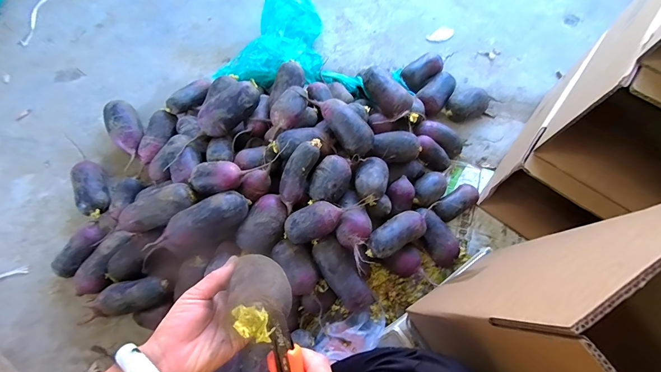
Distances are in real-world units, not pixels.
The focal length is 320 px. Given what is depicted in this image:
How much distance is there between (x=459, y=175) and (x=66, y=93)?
3.492ft

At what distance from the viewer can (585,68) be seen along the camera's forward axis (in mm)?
647

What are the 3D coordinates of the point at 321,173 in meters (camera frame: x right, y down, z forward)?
(-0.017, -0.023, 0.615)

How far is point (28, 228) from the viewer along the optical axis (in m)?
0.74

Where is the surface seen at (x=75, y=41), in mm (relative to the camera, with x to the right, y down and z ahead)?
(-756, -428, 956)

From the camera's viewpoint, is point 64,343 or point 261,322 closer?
point 261,322

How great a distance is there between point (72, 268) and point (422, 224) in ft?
2.38

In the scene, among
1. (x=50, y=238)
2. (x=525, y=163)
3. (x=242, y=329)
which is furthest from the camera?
(x=50, y=238)

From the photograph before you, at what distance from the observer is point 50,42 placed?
0.95m

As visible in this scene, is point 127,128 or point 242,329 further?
point 127,128

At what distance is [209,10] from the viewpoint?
98.0cm

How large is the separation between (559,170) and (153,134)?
857 millimetres

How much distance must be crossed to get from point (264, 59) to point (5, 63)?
772 millimetres

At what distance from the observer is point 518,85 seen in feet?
2.91

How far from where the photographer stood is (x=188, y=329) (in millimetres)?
300

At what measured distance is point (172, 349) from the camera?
29.1 centimetres

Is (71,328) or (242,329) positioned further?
(71,328)

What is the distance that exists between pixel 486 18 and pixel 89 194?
1150 mm

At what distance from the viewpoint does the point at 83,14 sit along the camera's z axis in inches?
39.17

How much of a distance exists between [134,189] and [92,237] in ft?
0.42

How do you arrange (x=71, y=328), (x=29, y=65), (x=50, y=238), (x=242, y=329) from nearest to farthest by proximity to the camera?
(x=242, y=329), (x=71, y=328), (x=50, y=238), (x=29, y=65)

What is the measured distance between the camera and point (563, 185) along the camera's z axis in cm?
55.3

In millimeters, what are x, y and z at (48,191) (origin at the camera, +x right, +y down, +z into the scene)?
(-688, 14, 785)
